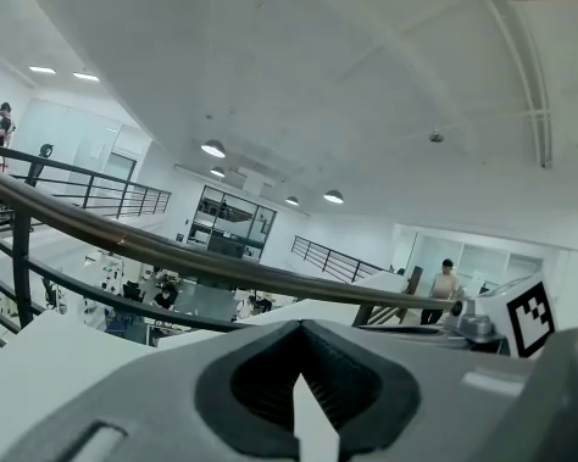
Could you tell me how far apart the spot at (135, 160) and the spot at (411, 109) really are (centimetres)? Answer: About 623.5 centimetres apart.
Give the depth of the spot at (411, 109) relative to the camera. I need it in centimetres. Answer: Roughly 238.9 centimetres.
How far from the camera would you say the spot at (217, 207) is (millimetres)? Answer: The spot at (217, 207) sits about 7067 millimetres away.
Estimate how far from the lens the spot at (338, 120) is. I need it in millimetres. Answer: Maybe 3419 millimetres.
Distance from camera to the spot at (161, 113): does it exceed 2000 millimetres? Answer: yes
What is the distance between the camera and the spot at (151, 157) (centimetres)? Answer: I'd say 435.5 centimetres.
